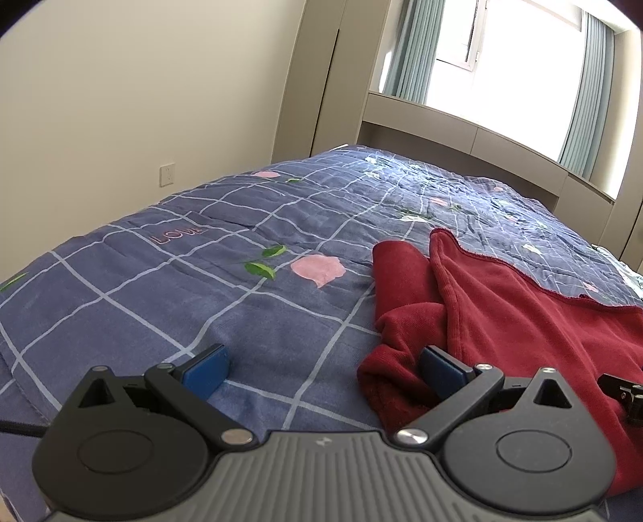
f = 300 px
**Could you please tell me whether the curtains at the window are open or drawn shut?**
Open

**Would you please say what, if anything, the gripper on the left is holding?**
Nothing

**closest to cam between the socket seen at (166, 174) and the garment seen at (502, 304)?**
That would be the garment.

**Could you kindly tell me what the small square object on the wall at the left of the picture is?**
A light switch or wall plate

